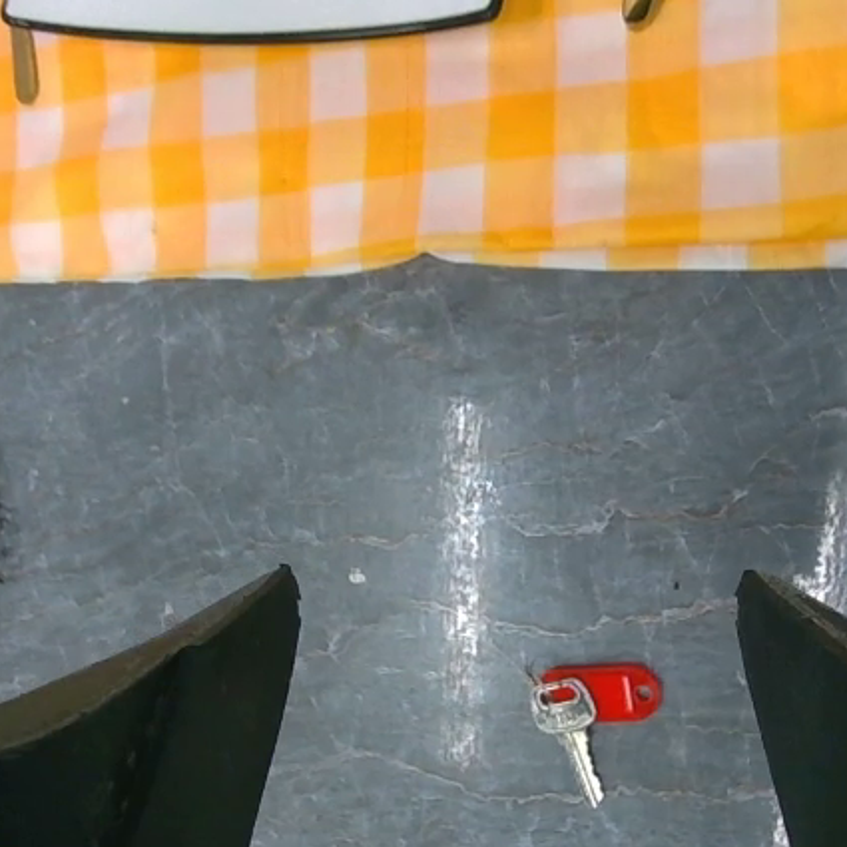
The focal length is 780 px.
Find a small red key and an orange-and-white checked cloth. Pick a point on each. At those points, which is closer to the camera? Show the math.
Small red key: at (624, 692), depth ≈ 29.4 cm
Orange-and-white checked cloth: at (736, 134), depth ≈ 26.0 cm
Depths: 26.0 < 29.4
Answer: orange-and-white checked cloth
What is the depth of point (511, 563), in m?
0.304
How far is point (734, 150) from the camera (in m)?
0.260
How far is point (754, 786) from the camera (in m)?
0.286
